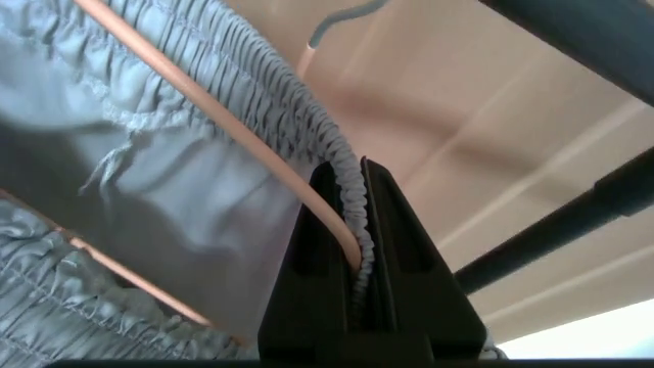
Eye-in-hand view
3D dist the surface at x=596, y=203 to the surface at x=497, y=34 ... 19.6 centimetres
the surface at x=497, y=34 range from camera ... 30.5 centimetres
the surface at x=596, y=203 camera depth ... 18.3 centimetres
